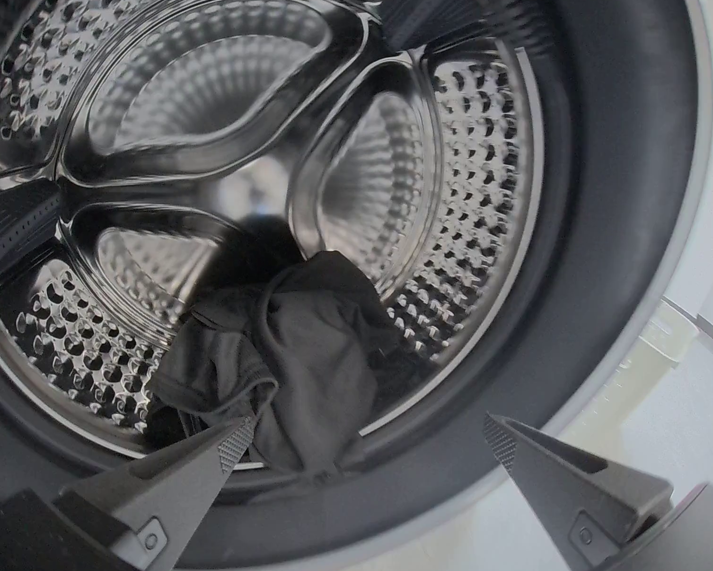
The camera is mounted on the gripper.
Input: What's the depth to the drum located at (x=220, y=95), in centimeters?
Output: 19.1 centimeters
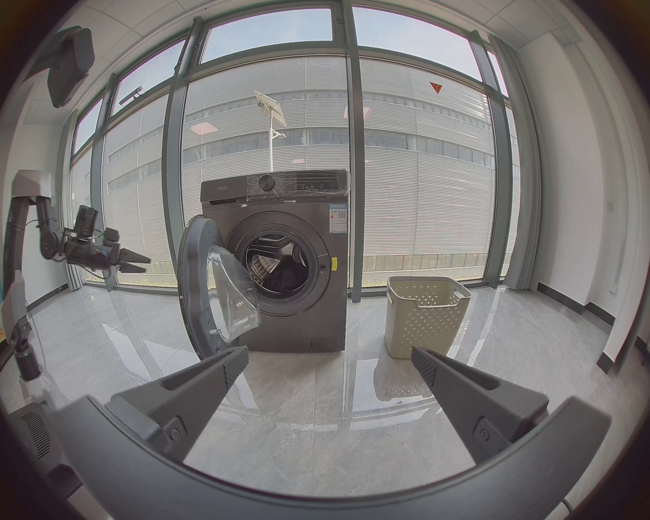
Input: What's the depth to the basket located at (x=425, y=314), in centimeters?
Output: 65.3 centimeters
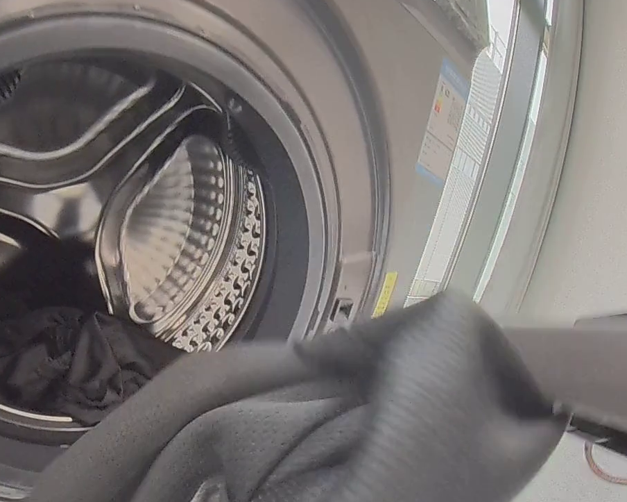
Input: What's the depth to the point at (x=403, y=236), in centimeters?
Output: 33.5 centimeters
